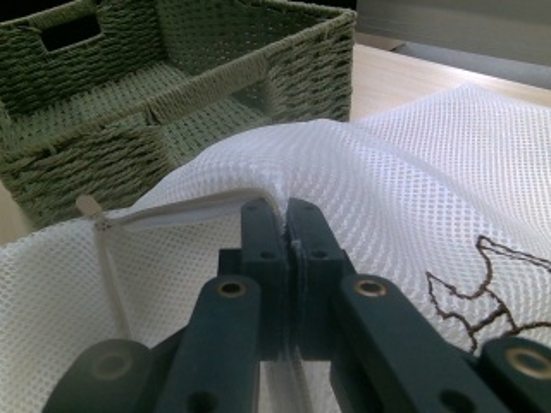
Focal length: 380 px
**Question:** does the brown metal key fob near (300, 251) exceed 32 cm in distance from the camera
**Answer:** not found

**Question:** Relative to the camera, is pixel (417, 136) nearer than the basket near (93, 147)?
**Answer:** no

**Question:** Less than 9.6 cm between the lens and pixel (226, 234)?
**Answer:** no

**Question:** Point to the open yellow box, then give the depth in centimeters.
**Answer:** open yellow box not found

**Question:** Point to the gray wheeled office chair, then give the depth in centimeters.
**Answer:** not in the image

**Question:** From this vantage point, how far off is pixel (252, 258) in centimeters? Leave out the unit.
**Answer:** 8.0

